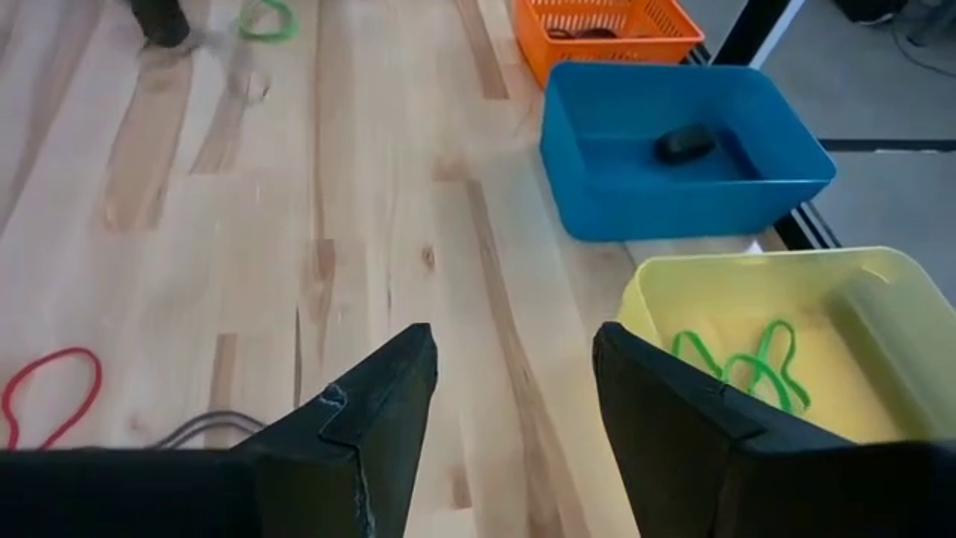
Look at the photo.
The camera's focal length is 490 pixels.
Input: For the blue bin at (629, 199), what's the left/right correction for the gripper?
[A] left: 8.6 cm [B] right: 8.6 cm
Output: [B] right: 8.6 cm
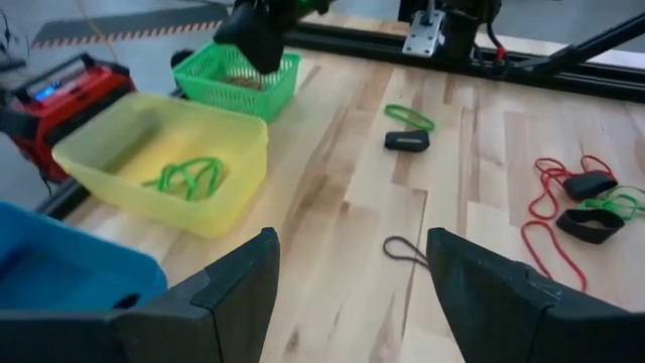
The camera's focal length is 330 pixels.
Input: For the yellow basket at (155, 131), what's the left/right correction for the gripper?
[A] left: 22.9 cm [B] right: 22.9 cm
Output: [A] left: 22.9 cm
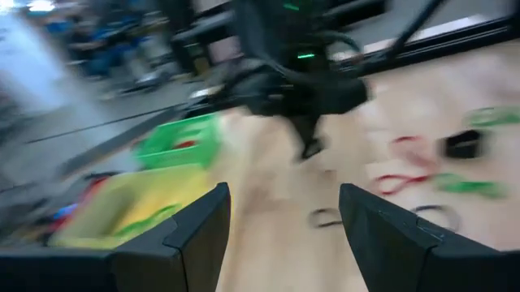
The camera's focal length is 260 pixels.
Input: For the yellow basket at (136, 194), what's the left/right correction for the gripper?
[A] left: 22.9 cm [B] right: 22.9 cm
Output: [A] left: 22.9 cm
